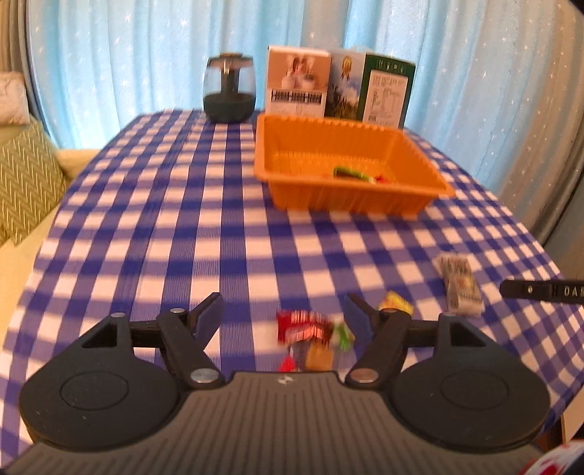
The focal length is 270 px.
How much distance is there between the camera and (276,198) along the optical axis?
33.8cm

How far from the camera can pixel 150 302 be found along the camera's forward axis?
230 millimetres

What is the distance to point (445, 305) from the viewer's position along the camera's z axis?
0.830 ft

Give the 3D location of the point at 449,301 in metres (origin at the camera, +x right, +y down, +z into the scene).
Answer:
(0.179, 0.076, 0.250)

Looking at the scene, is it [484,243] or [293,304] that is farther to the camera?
[484,243]

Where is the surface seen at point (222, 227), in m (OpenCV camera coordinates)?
(-0.074, -0.004, 0.319)

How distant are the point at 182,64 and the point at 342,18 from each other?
538 mm

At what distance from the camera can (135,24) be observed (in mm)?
629

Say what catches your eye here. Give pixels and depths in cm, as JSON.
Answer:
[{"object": "checked worktop", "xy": [182, 218], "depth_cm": 32.4}, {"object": "red snack packet", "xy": [300, 327], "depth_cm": 21.4}]

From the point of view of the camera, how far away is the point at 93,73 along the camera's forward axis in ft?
2.494

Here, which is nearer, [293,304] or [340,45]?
[293,304]

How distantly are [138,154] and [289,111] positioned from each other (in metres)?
0.330

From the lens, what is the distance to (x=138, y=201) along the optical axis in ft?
1.118

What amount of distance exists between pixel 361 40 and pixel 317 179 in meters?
0.715

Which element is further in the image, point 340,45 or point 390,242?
point 340,45

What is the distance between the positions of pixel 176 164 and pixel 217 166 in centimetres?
7.2

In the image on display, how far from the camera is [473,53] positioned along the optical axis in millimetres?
598

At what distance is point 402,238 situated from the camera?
333mm
